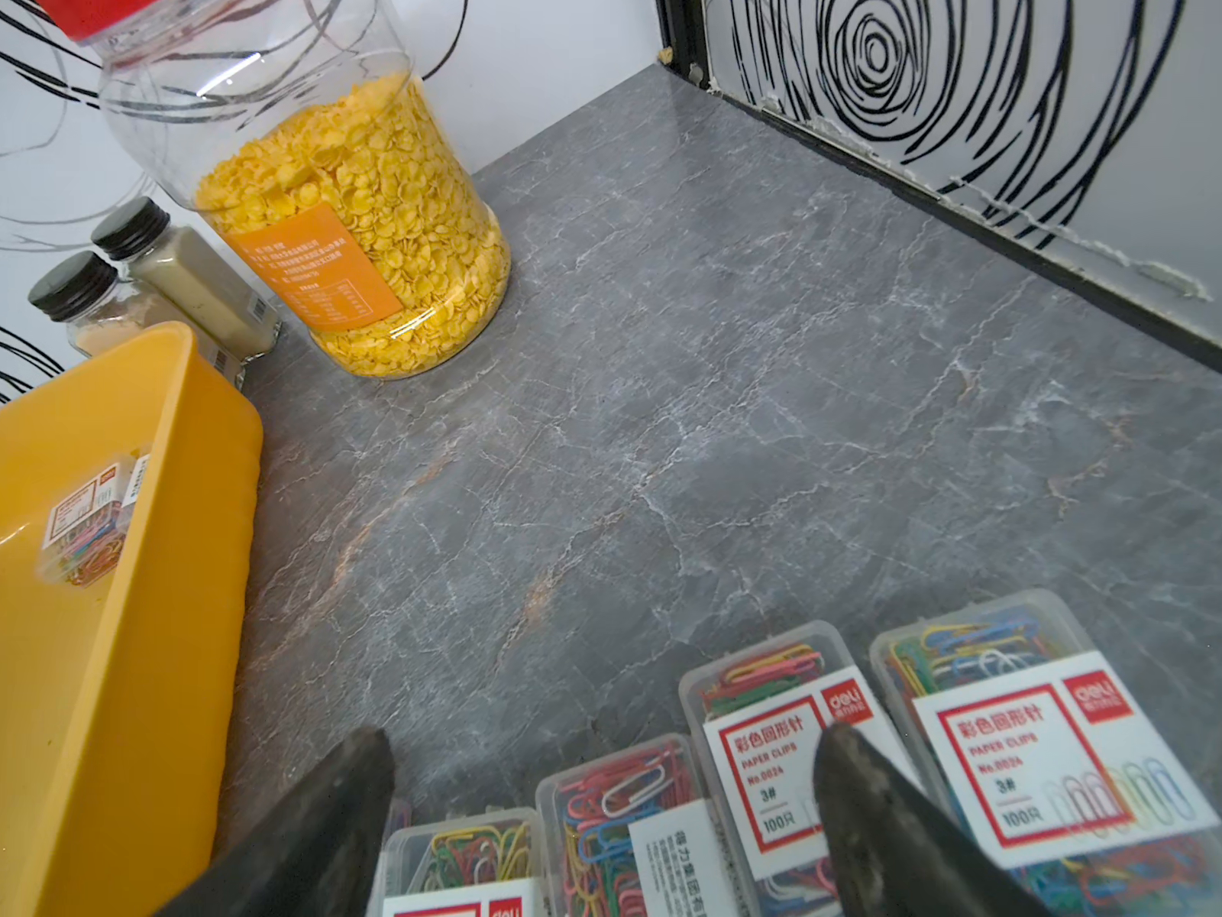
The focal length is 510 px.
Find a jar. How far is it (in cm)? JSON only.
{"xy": [263, 100], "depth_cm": 21.6}
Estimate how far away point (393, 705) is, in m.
0.212
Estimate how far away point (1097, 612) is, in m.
0.156
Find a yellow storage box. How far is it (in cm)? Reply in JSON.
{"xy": [55, 689], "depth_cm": 27.0}
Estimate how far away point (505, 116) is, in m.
0.458
